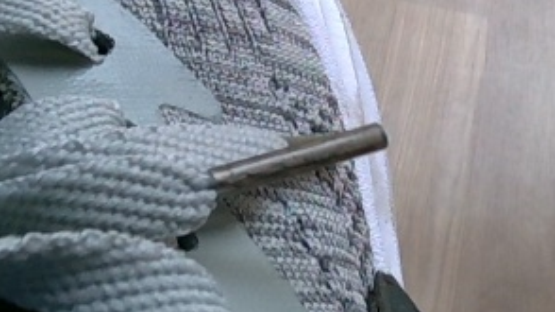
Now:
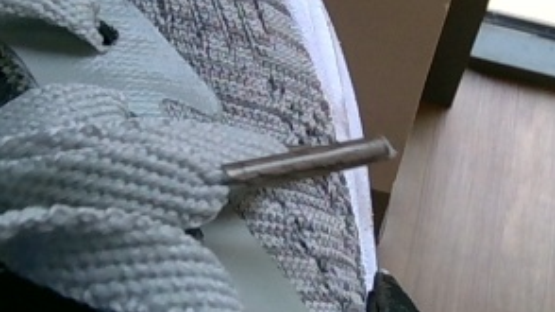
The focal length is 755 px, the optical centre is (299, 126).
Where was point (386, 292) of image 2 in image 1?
on the gripper
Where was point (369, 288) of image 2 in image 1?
on the gripper
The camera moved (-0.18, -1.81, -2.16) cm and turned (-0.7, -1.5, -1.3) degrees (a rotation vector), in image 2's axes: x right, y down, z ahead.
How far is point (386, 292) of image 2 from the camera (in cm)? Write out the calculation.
In image 1: it moves with the camera, so can't triangulate
Depth by eye ≈ 9.3 cm
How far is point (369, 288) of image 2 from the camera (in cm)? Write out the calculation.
In image 1: it moves with the camera, so can't triangulate
Depth by eye ≈ 9.3 cm
